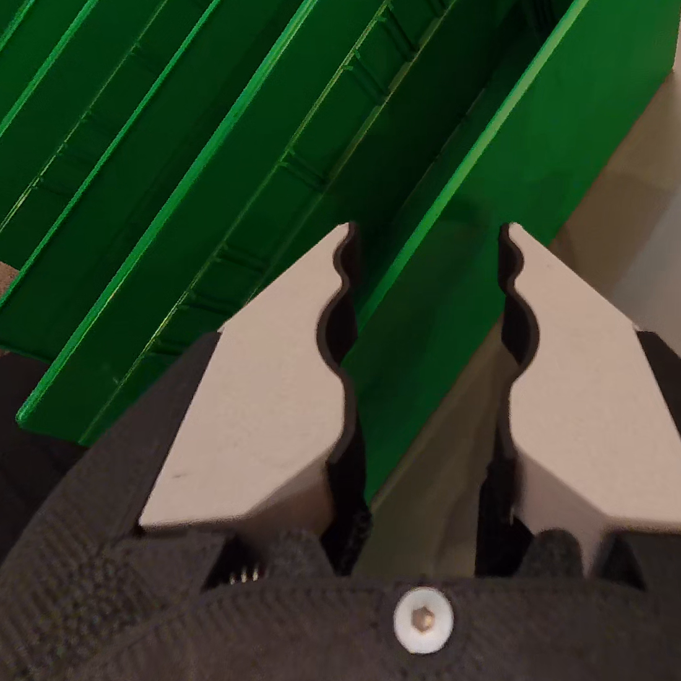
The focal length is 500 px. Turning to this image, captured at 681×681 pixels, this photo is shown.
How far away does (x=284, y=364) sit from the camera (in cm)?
8.9

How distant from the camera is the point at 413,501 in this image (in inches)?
8.83

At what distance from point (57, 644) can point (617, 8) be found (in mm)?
172

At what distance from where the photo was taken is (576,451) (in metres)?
0.069

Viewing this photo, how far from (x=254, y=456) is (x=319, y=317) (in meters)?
0.032

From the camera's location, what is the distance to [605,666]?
0.047 m

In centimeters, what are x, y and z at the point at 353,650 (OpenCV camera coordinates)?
(0.2, 2.9, 5.2)

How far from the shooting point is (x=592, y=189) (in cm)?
19.7

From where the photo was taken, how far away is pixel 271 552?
68 mm

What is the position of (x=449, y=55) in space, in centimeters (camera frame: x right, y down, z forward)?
(4.7, -12.5, 19.8)

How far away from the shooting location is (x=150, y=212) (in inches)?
9.77

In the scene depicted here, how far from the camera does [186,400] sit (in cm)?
8.6

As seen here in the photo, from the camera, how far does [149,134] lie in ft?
0.740

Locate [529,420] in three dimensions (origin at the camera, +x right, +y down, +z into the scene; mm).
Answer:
(29, 12, 74)
